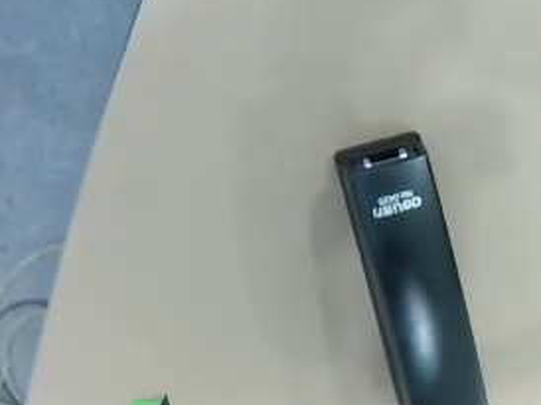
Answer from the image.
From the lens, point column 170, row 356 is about 28.9 centimetres away.
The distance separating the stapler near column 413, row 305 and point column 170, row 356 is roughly 11.1 centimetres.
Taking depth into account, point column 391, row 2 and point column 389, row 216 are 7.9 centimetres apart.
